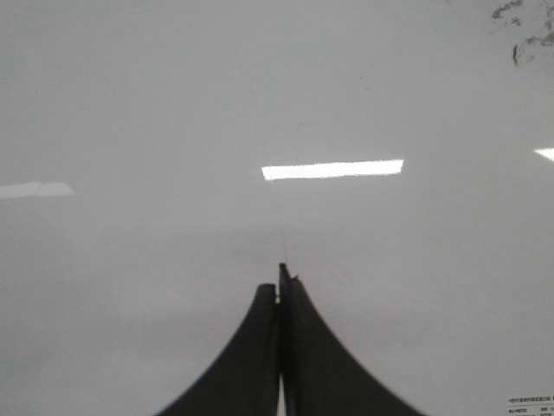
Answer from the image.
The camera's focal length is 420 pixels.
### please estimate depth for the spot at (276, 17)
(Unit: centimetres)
The depth is 32.8cm.

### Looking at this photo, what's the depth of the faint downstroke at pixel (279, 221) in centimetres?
Looks like 29.6cm.

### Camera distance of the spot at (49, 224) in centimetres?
Close to 31.4cm.

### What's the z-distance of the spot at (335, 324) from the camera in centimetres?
Its depth is about 28.9cm.

